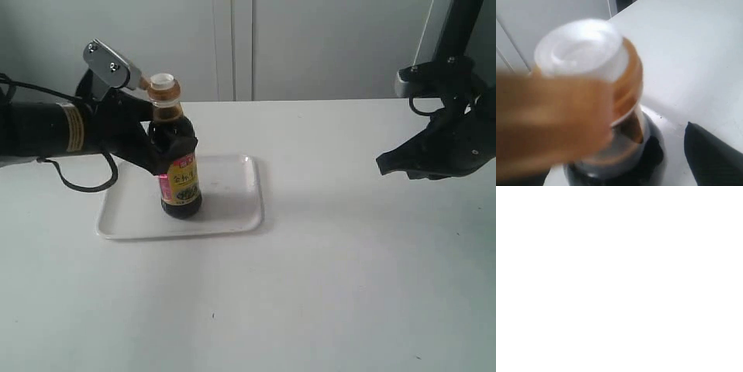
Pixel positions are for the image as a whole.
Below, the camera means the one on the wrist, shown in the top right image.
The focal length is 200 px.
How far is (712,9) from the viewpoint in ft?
1.66

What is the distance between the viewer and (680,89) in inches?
14.05

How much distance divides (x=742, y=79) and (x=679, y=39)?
0.541 ft

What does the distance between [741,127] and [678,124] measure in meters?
0.09

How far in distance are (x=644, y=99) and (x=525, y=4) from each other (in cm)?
63.0

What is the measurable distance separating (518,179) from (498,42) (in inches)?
32.56

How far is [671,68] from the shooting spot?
395 millimetres

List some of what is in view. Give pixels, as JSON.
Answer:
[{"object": "blurred orange lid", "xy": [550, 121]}, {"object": "spout", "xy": [580, 49]}]

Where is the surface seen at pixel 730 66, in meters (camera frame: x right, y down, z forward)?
(0.210, -0.051, 0.375)

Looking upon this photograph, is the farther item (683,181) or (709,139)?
(683,181)

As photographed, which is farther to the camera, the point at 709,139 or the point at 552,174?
the point at 552,174

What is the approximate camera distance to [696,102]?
33.5cm

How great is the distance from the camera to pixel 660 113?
331 mm

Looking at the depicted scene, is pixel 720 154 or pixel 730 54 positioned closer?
pixel 720 154

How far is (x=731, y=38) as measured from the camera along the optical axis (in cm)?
42.4

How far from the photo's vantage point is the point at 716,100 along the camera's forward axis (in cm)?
33.1

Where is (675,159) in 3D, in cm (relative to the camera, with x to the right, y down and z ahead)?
(7.9, 9.2, 28.2)

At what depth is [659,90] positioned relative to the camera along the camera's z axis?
363mm
